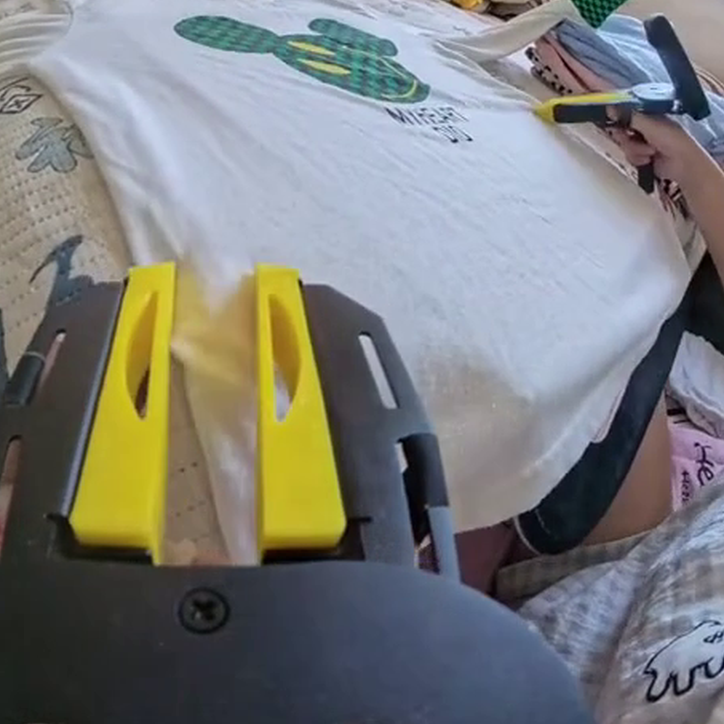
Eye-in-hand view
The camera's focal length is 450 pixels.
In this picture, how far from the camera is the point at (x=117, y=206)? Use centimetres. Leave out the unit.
21.2
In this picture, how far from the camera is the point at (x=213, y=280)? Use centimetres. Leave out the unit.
19.9
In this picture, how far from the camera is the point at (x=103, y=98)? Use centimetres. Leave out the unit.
26.7
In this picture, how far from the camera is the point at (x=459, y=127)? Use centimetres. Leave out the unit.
44.9
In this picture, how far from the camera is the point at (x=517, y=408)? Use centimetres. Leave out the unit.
23.6
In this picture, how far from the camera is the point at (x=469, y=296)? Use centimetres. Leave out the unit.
27.1
